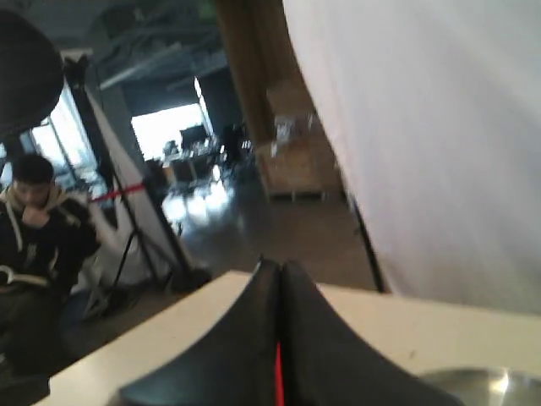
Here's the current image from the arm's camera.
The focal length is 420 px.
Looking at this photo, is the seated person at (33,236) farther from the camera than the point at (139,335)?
Yes
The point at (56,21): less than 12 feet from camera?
No
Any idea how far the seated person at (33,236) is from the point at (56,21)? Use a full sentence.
The distance separating the seated person at (33,236) and the point at (56,21) is roughly 10.8 feet.
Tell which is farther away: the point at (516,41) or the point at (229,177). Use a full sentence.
Ranking the point at (516,41) and the point at (229,177) by depth, the farther comes out as the point at (229,177).
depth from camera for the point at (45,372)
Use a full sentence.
The distance from the camera to the point at (45,372) comes out to 5.6 feet.
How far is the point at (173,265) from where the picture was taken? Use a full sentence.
The camera is separated from the point at (173,265) by 10.3 feet.
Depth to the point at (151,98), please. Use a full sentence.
The depth at the point at (151,98) is 16.2 feet.
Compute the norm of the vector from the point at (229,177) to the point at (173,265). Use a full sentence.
A string stretched from the point at (229,177) to the point at (173,265) would measure 7.0 feet.
